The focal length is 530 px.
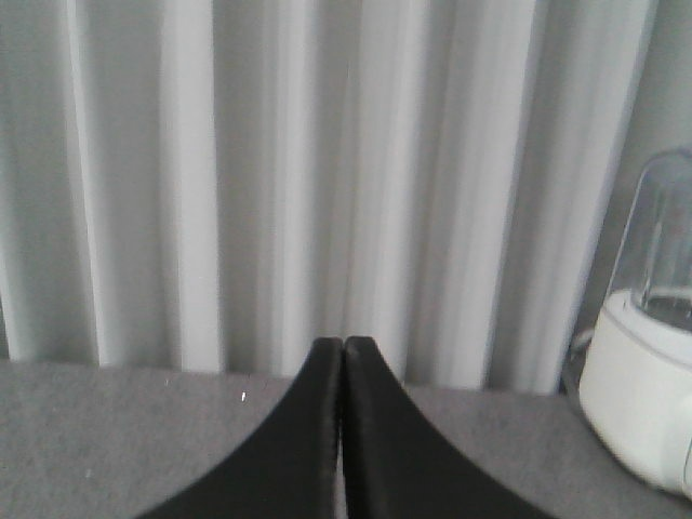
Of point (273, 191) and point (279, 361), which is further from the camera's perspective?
point (279, 361)

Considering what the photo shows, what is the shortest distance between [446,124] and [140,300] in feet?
1.576

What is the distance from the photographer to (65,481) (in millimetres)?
566

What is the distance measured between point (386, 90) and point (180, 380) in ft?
1.556

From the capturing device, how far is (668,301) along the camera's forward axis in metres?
0.623

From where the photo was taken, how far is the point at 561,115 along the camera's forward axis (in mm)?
659

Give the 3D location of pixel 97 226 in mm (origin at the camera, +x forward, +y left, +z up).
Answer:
(692, 316, 22)

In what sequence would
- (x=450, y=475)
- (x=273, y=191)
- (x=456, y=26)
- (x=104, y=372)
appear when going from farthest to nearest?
1. (x=104, y=372)
2. (x=273, y=191)
3. (x=456, y=26)
4. (x=450, y=475)

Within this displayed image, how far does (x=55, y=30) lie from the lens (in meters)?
0.637

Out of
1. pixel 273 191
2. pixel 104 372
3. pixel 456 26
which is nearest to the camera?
pixel 456 26

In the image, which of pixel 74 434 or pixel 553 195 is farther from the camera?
pixel 553 195

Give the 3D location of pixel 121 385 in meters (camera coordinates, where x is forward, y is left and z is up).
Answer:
(0.727, 0.300, -0.190)

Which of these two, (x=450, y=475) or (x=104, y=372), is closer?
(x=450, y=475)

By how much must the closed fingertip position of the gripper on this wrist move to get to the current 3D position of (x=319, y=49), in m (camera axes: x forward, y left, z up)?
(0.494, 0.030, 0.252)

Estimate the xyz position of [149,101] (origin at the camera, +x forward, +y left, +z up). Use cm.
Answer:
(66.9, 24.2, 17.6)

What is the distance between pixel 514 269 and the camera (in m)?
0.746

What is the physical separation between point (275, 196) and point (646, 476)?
531mm

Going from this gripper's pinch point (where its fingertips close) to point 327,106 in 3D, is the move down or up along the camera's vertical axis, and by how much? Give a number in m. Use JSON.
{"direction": "up", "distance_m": 0.195}

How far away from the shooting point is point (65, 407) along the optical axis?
680 mm

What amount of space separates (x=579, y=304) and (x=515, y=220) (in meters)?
0.140

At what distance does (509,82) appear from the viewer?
62.5 cm

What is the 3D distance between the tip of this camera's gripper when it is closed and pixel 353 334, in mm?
658

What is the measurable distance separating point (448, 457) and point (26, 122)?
74.9 centimetres

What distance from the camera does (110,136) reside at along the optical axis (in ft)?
2.194

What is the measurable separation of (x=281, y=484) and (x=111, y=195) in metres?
0.693

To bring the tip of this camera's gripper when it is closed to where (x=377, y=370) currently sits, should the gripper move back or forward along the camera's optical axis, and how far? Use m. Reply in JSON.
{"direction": "back", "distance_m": 0.020}

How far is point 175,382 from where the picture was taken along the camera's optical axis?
0.739 m
